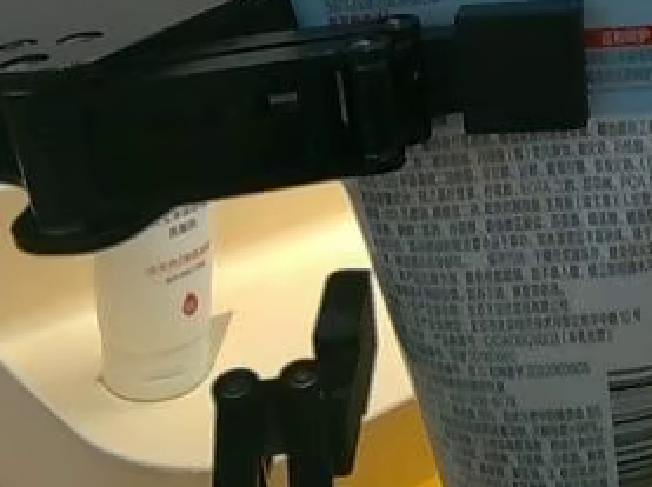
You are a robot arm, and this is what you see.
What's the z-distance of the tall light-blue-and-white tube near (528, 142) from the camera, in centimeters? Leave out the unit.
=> 12.9
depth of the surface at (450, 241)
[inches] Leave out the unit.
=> 5.6
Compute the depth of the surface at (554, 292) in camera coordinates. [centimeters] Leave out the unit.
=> 14.2
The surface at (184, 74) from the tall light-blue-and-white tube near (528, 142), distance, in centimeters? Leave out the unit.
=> 4.8
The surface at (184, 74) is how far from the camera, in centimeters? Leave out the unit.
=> 11.7
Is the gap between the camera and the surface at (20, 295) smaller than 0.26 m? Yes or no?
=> no
